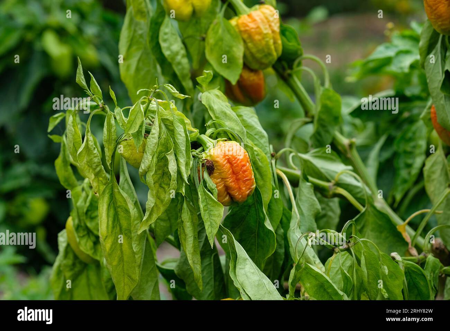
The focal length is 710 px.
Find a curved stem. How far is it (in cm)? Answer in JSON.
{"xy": [320, 184], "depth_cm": 100.2}
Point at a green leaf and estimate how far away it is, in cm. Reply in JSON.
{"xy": [120, 238], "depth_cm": 83.9}
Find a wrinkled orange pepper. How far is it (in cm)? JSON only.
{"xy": [230, 171], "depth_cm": 83.0}
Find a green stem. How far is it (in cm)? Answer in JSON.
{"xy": [344, 149], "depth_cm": 110.9}
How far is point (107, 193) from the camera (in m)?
0.828
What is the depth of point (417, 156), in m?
1.138
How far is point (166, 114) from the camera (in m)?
0.808
